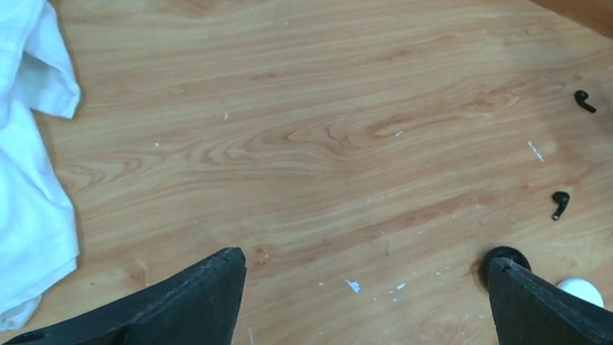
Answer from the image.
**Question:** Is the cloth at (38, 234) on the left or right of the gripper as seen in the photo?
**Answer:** left

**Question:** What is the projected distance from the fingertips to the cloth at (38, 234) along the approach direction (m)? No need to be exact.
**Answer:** 0.10

